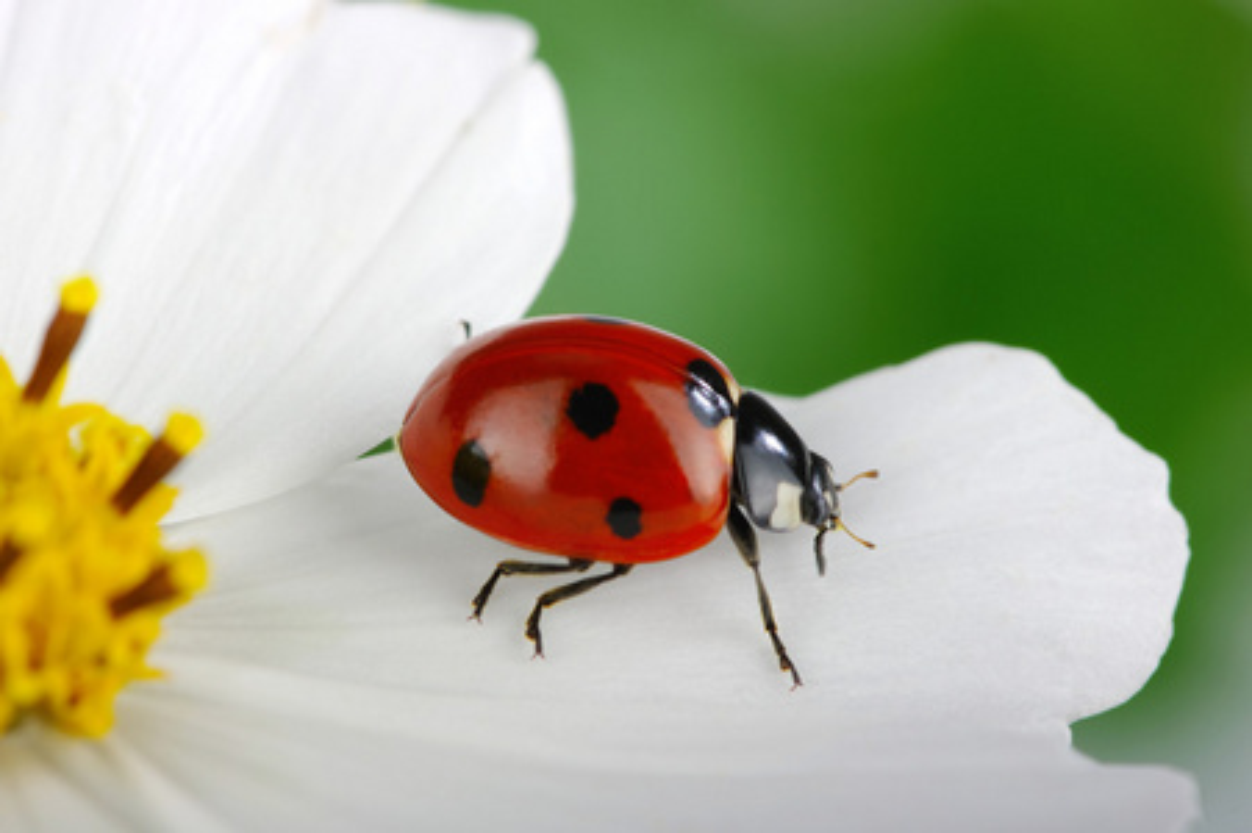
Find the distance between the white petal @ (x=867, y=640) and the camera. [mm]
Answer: Around 52 mm.
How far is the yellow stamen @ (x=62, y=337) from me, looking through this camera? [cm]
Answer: Around 5.3 cm.
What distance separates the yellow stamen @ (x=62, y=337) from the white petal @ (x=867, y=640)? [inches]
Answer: Around 0.6 in.
